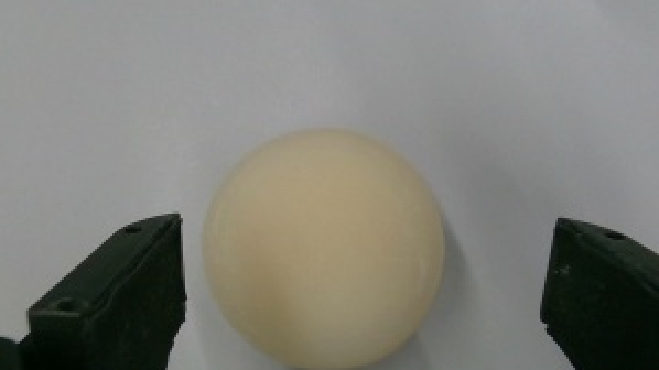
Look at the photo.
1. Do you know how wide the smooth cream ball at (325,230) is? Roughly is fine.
6 cm
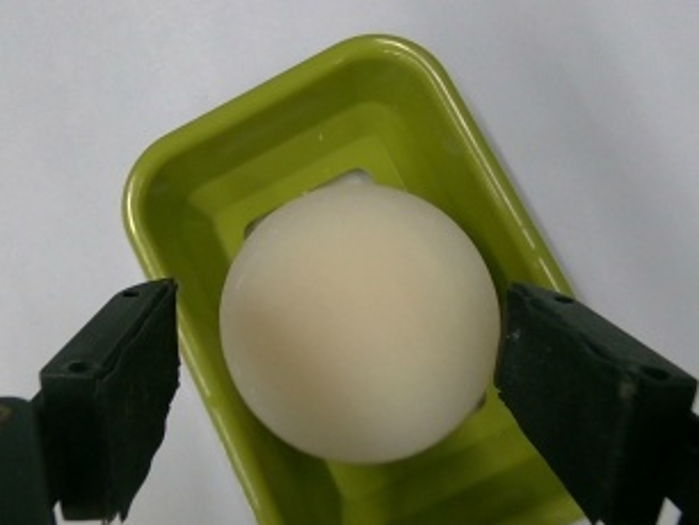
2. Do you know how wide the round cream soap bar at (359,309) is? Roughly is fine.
6 cm
